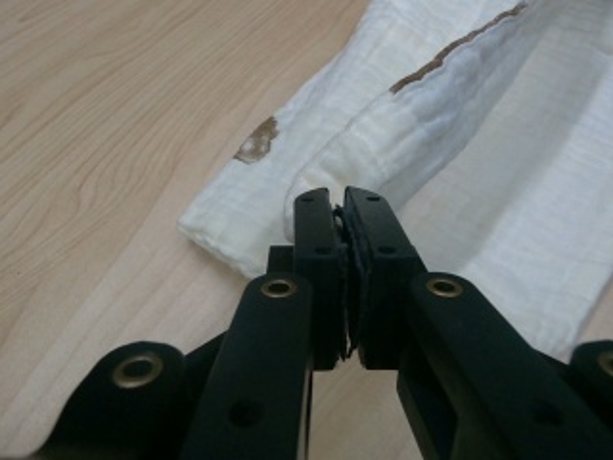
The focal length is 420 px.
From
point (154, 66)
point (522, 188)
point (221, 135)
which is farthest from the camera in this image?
point (154, 66)

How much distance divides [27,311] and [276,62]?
0.167 metres

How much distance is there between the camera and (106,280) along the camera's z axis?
16.9 cm

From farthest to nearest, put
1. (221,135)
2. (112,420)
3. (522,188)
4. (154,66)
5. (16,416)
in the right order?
(154,66) → (221,135) → (522,188) → (16,416) → (112,420)

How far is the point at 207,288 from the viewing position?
165 mm

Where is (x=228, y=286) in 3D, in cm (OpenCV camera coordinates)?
(-3.1, 2.3, 16.5)

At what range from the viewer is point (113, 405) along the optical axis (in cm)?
5.4

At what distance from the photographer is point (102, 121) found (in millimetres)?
210

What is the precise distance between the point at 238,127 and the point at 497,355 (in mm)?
171

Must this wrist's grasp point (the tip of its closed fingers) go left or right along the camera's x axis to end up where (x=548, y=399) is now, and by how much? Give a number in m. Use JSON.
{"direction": "right", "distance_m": 0.020}

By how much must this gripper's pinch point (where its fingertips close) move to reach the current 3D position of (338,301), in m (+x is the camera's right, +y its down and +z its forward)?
(-0.004, 0.008, -0.029)

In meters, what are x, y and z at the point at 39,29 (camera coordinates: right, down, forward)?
(-0.161, -0.121, 0.247)

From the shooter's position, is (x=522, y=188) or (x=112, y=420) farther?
(x=522, y=188)

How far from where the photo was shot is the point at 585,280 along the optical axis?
0.522ft

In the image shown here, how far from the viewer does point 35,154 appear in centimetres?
20.2

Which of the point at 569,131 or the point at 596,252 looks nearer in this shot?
the point at 596,252

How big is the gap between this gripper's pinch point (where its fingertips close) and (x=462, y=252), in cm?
7.5

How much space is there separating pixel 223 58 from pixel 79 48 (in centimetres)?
8.7

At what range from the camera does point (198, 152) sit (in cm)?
19.8

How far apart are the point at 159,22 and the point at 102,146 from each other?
9.4 cm

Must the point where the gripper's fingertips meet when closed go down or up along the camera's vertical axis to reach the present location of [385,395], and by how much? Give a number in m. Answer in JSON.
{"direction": "down", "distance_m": 0.051}

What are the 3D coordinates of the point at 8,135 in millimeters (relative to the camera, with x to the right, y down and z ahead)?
(-152, -48, 209)

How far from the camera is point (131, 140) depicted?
0.203 metres

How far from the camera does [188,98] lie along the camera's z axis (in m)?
0.214

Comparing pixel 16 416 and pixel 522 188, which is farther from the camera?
pixel 522 188

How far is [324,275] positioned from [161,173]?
13.6 cm
